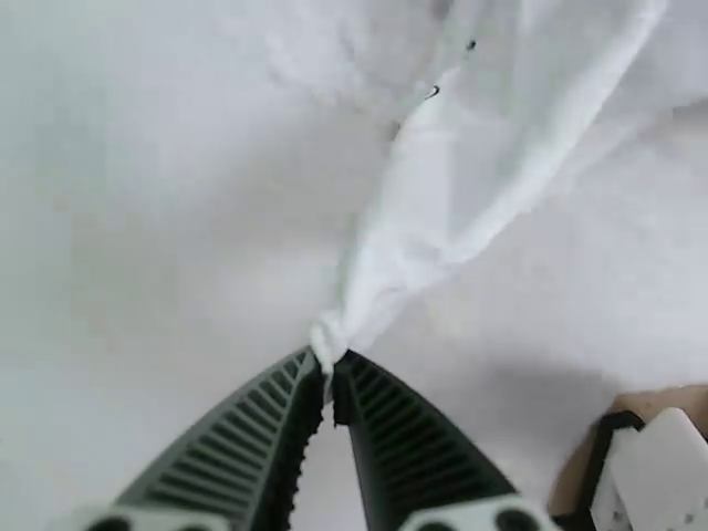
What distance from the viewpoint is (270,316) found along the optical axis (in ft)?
0.873

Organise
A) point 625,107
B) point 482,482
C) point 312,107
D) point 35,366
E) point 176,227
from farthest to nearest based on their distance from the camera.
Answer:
point 35,366 > point 176,227 > point 312,107 > point 625,107 > point 482,482

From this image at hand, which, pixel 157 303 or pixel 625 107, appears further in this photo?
pixel 157 303

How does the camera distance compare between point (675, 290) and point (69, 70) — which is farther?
point (69, 70)

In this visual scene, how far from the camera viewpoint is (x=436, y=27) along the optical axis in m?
0.210

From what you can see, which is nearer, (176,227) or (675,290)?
(675,290)

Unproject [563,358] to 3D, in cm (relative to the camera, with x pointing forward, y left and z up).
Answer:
(23.7, -9.9, -4.4)

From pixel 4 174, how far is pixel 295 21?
18.6 centimetres

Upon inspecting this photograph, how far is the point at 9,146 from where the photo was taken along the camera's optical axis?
272mm

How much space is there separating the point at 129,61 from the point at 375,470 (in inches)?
9.16

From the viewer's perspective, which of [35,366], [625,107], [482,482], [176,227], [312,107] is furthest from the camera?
[35,366]

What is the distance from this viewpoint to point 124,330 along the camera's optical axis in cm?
28.9

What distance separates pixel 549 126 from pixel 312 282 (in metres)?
0.132

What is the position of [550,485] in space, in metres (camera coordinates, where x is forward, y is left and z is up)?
(0.255, -0.099, -0.112)

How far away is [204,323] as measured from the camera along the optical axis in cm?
27.5

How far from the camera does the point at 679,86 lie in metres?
0.184

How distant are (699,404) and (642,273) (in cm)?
6.9

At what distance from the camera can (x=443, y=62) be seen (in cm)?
20.9

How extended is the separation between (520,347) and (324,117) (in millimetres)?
143

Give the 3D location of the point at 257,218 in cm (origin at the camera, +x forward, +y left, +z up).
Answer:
(25.2, 4.9, 2.4)

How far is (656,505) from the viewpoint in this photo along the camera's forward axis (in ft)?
0.609

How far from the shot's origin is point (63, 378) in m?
0.309

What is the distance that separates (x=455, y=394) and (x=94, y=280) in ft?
0.684
